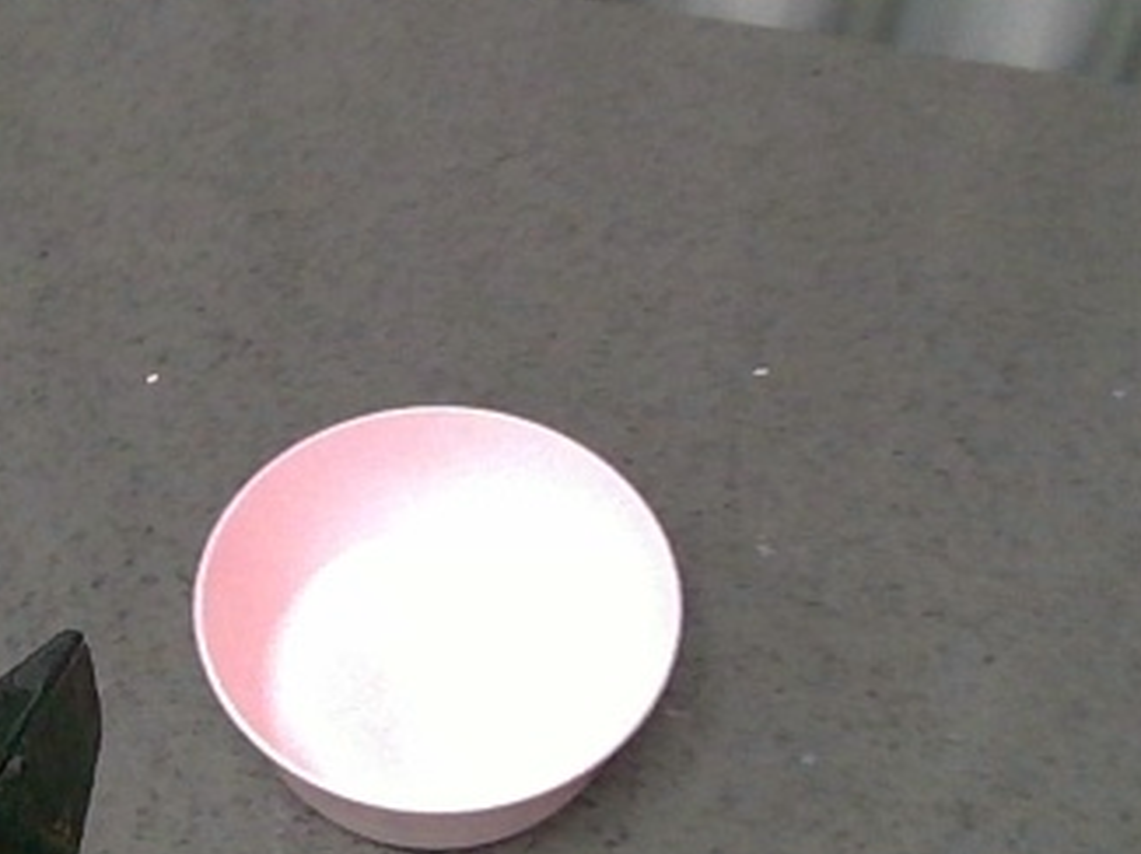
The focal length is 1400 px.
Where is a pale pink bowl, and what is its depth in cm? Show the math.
Pixel: (439, 603)
Edge pixels: (280, 455), (592, 767)
Apparent size = √((592 − 280)² + (767 − 455)²) = 441 px
True size ≈ 11.6 cm
Distance = focal length × true size / apparent size = 1400 × 11.6 / 441 = 36.8 cm
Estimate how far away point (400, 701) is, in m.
0.375
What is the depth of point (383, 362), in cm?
46.9
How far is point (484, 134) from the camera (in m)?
0.565
